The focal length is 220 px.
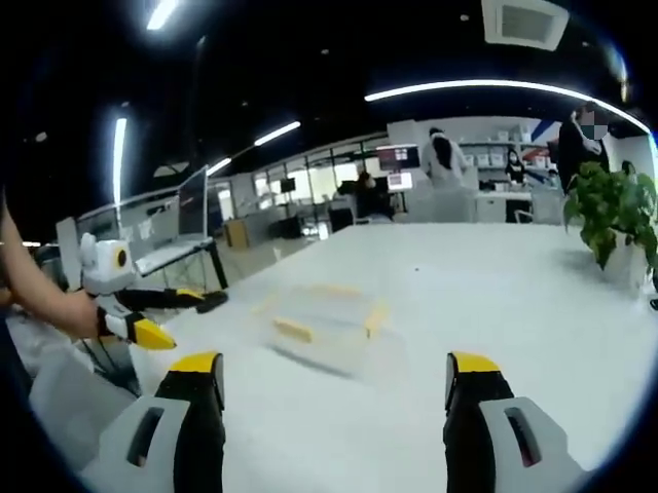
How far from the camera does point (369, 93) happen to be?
3301mm

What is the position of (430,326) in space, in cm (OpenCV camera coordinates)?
(15.9, 11.6, 31.6)

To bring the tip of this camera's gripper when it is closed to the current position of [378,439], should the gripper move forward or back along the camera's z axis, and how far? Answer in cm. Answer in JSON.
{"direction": "forward", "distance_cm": 2.8}

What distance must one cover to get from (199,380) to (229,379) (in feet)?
0.82

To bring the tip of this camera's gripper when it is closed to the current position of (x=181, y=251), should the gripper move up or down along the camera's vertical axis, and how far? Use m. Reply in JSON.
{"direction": "up", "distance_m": 0.066}

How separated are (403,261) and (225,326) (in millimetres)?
495

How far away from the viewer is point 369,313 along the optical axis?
38.7 centimetres

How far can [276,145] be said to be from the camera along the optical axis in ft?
16.89

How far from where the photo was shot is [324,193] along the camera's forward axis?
17.675ft

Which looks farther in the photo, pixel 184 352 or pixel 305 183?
pixel 305 183

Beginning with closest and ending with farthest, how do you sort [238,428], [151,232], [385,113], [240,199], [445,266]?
[238,428]
[445,266]
[151,232]
[385,113]
[240,199]

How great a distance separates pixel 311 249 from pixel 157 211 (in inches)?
211.12

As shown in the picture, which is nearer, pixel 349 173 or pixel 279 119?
pixel 279 119

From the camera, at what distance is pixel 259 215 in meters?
4.87

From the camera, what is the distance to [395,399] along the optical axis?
7.98 inches

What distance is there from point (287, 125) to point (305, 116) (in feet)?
1.53

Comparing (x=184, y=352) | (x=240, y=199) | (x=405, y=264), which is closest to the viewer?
(x=184, y=352)

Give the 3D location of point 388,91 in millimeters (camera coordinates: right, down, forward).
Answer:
(972, -2841, 2944)

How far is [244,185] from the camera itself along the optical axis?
5.28 meters

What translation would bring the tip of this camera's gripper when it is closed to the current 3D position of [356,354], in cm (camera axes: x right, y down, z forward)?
(2.3, 8.9, 16.2)

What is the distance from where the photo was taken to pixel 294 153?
522.2 cm

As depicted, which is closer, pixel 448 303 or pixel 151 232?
pixel 448 303

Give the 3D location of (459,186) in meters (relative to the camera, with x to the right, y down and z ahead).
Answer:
(1.387, -0.746, 2.022)

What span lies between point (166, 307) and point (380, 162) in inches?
130.20

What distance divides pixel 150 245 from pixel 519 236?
18.924ft

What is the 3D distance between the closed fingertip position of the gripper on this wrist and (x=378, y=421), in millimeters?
137

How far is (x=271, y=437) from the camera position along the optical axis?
0.17m
